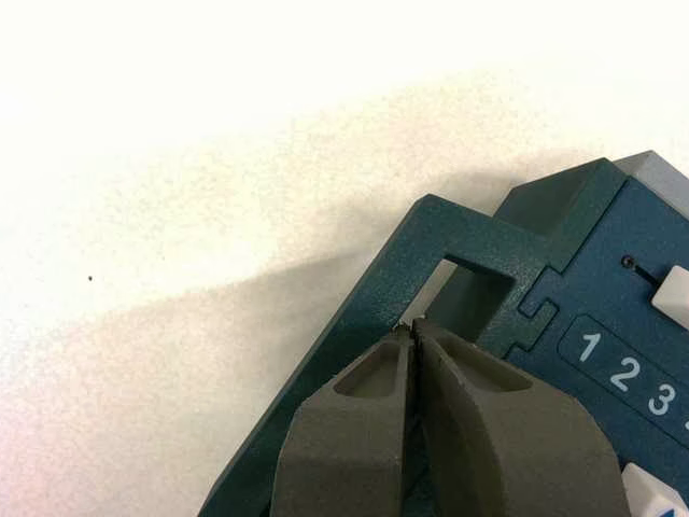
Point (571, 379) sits 13 cm from the camera.
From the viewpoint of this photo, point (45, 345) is 22 cm away.
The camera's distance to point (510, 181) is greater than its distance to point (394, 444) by 15 cm.
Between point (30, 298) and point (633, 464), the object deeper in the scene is point (30, 298).
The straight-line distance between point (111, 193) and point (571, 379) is 20 cm.
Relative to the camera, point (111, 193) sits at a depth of 22 cm.
